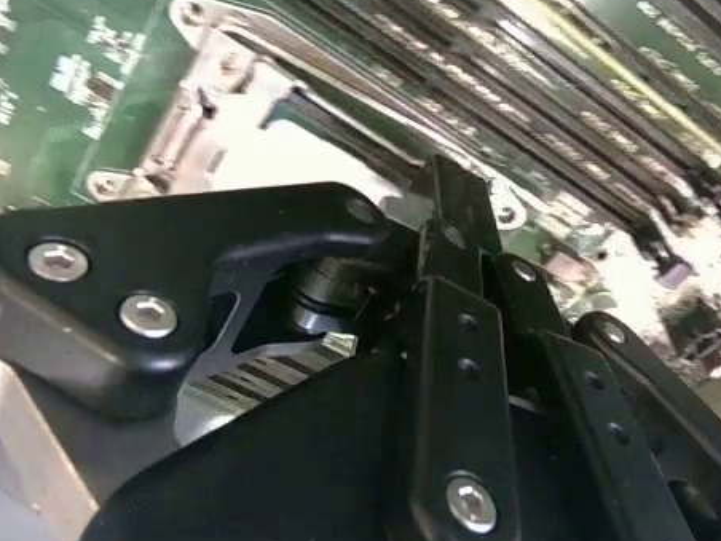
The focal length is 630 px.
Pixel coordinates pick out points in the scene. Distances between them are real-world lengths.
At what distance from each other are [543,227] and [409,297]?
8.7cm

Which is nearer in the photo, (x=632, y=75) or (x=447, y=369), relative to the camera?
(x=447, y=369)

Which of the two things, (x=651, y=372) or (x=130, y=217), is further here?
(x=651, y=372)

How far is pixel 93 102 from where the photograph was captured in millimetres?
162

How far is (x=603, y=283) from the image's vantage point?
0.609 feet

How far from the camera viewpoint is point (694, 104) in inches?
5.86

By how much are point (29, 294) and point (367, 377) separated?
0.040m

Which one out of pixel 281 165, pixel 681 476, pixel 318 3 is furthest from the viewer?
pixel 281 165

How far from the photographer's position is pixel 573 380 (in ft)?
0.293

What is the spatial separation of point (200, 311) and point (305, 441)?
0.020m

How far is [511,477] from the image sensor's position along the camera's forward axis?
7.0cm

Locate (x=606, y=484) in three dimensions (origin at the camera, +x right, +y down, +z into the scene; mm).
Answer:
(29, 25, 73)

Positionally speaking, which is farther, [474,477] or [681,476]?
[681,476]

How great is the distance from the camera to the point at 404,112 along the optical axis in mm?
155

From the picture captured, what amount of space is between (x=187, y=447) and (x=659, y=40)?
0.448 feet

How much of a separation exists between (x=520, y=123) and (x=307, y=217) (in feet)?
0.254

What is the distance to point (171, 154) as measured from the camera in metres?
0.163

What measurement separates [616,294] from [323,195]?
115 mm

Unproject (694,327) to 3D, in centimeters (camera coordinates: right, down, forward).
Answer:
(10.4, 1.8, 19.1)

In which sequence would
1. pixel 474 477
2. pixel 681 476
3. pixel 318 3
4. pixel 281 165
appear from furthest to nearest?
1. pixel 281 165
2. pixel 318 3
3. pixel 681 476
4. pixel 474 477

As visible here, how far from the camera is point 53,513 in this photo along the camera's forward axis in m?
0.071

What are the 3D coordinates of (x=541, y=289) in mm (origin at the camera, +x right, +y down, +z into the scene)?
(35, 4, 120)

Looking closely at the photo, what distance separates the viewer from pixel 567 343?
0.098 meters
